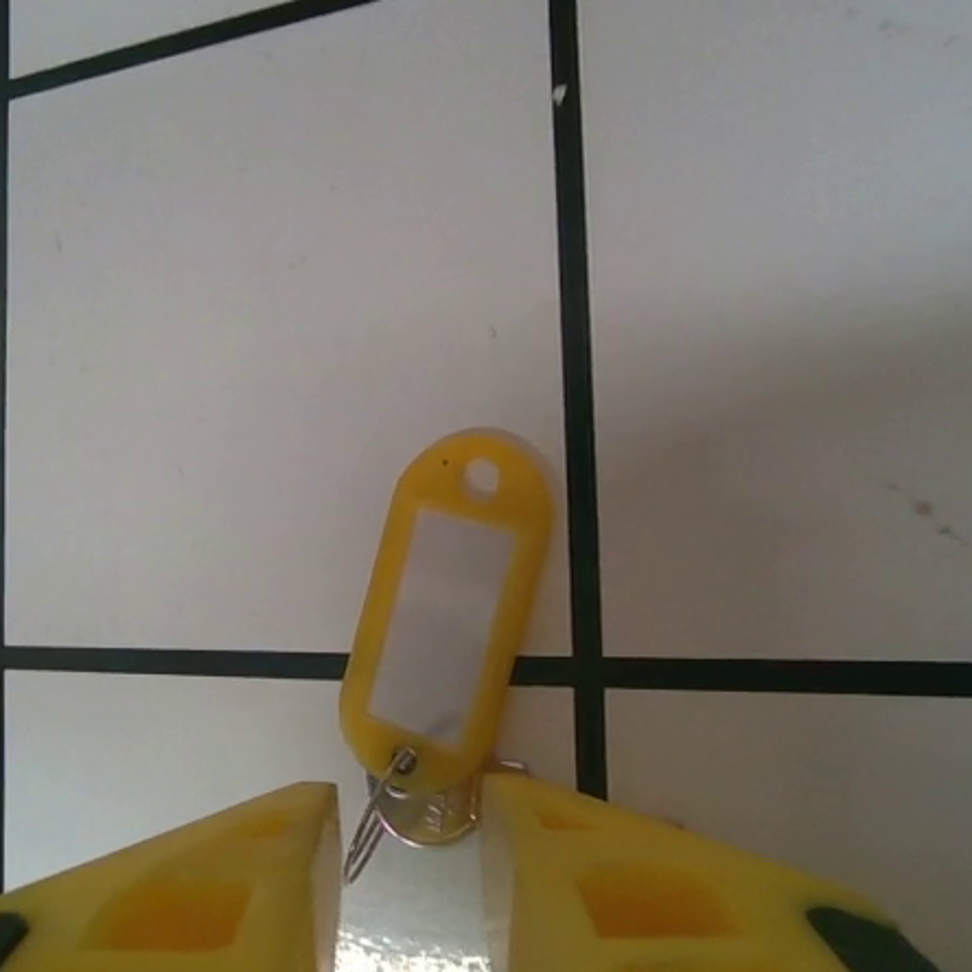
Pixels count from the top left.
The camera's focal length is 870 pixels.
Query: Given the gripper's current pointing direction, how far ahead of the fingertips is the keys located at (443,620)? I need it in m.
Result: It's 0.031 metres.
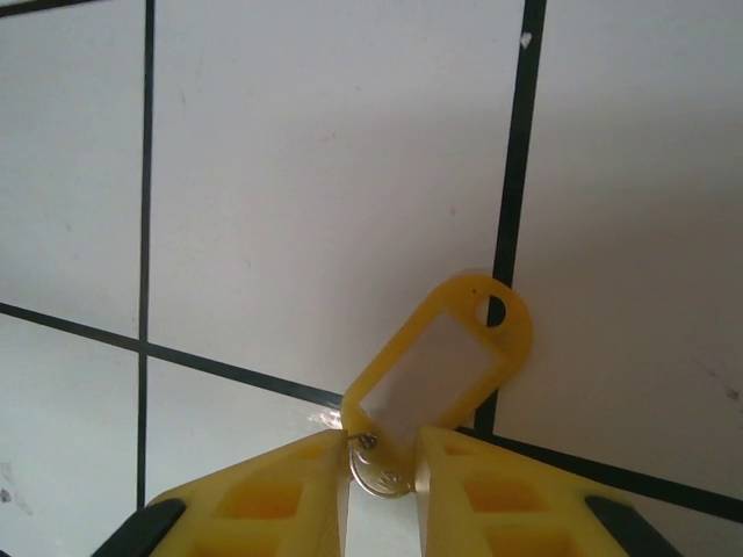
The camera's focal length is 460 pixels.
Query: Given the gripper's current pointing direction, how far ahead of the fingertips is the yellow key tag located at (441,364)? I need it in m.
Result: It's 0.009 metres.
